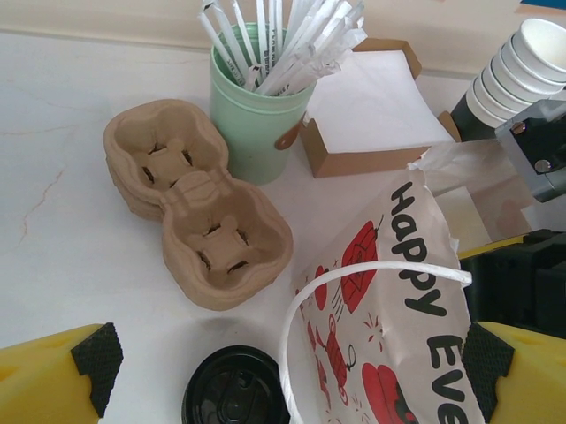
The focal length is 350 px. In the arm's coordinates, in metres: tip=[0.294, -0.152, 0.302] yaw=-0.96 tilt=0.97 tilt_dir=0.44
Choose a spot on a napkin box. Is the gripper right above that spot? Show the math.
Napkin box: pixel (371, 111)
Spot straight below the gripper: (225, 383)
Error right in the image ≈ 0.180 m
Error up in the image ≈ 0.342 m
Image right, in the arm's axes = (cos(yaw), sin(yaw)) = (cos(-0.96), sin(-0.96)) = (0.574, -0.819)
Image up, in the arm's axes = (-sin(yaw), cos(yaw)) = (0.819, 0.574)
Move = error right × image right + error up × image up = 0.180 × (0.574, -0.819) + 0.342 × (0.819, 0.574) = (0.383, 0.049) m
Goal = tip + move = (0.294, -0.152) + (0.383, 0.049) = (0.677, -0.103) m
Distance to move = √(0.383² + 0.049²) = 0.386 m
Lined up (within 0.02 m)? 0.386 ≥ 0.02, so no
